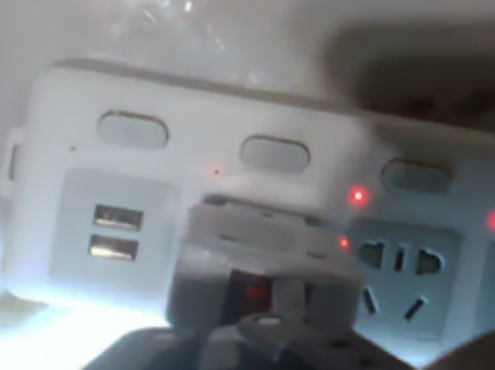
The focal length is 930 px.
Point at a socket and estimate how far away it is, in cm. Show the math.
Pixel: (407, 253)
Edges: (391, 334), (405, 224)
Apparent size = sqrt((405 - 391)^2 + (334 - 224)^2) = 111 px
Real size ≈ 3.3 cm
Distance from the camera = focal length * real size / apparent size = 930 * 3.3 / 111 = 27.6 cm
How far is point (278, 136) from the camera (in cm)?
26.8
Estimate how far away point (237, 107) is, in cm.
26.6
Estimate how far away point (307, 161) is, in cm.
26.8
